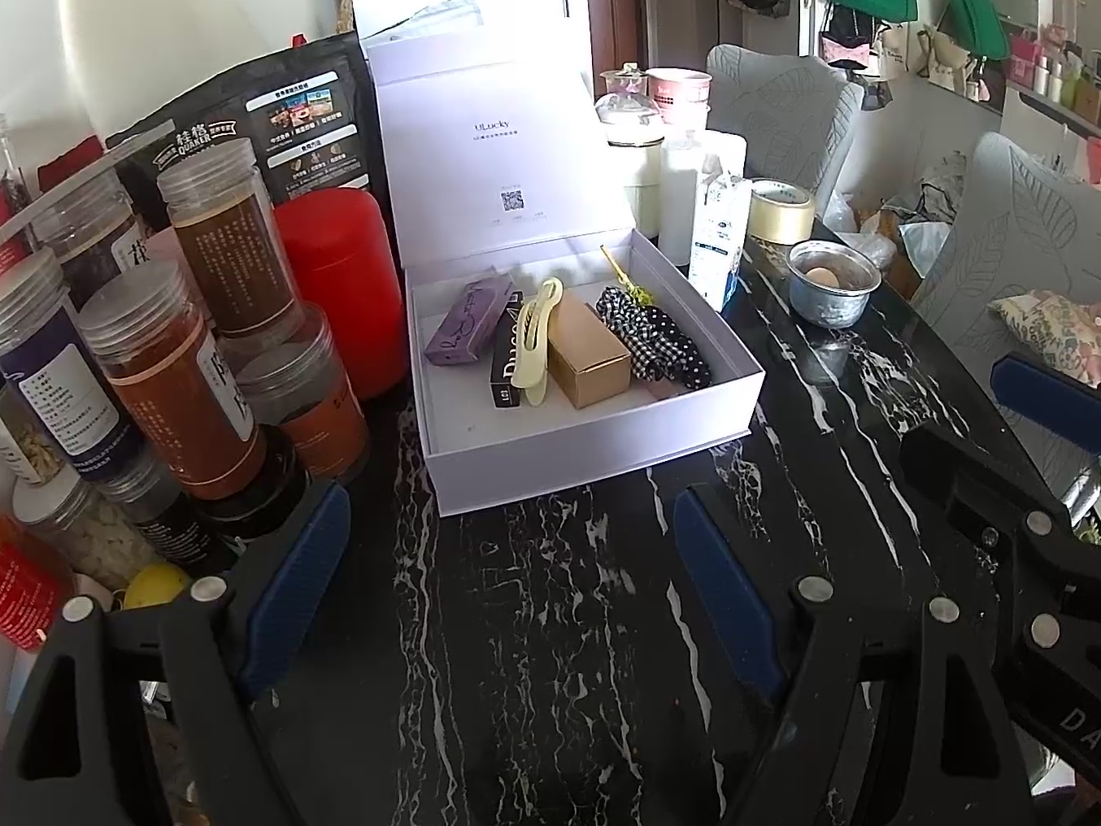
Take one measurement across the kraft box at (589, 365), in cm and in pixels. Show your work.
Physical size ≈ 7.9 cm
Endpoints: (548, 318), (616, 395)
Size in the image = √((616 − 548)² + (395 − 318)²) = 103 px
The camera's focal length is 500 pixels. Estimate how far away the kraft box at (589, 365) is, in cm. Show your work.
Distance = focal length × physical size ÷ size in the image = 500 × 7.9 ÷ 103 = 38.3 cm
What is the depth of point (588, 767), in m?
0.18
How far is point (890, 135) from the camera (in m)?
1.63
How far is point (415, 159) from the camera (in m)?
0.46
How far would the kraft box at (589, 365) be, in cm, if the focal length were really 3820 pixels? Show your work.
Distance = focal length × physical size ÷ size in the image = 3820 × 7.9 ÷ 103 = 293.0 cm
